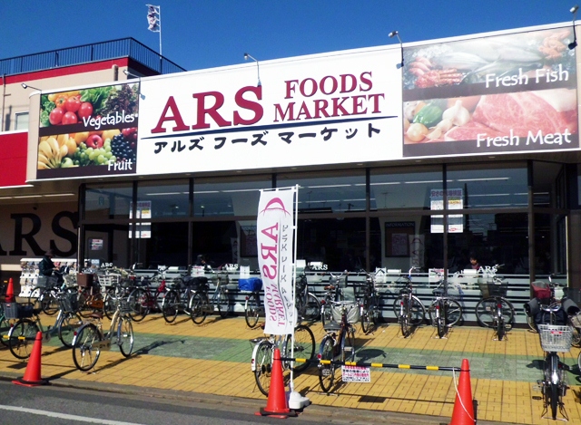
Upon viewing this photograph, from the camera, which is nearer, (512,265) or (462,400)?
(462,400)

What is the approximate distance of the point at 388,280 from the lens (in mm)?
13734

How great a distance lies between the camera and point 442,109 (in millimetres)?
12703

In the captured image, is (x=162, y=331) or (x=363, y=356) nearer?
(x=363, y=356)

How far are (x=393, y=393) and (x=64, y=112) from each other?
1290 cm

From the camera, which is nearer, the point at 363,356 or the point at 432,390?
the point at 432,390

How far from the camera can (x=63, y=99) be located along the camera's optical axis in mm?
16641

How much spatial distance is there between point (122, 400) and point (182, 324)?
5.79 m

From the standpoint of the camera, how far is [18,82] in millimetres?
21969

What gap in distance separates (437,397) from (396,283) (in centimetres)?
585

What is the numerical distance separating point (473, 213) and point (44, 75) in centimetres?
1665

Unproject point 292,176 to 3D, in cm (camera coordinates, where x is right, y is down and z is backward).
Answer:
(6, -94, -1487)

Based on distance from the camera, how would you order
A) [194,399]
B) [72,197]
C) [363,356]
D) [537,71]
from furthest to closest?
1. [72,197]
2. [537,71]
3. [363,356]
4. [194,399]

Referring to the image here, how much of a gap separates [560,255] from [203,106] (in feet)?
30.9

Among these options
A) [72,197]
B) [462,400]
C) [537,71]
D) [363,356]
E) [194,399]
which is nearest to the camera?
[462,400]

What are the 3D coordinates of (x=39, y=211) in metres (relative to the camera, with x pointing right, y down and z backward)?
(-9.79, -0.04, -22.36)

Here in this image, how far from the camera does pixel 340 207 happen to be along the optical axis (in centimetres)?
1429

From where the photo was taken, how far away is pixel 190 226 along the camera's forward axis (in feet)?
51.2

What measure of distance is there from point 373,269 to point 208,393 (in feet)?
21.5

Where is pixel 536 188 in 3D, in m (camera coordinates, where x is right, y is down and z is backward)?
(5.57, -0.54, -13.01)

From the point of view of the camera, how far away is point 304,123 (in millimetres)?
13836

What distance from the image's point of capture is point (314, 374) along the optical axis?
9.15 m

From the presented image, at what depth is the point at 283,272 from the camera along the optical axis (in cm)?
796
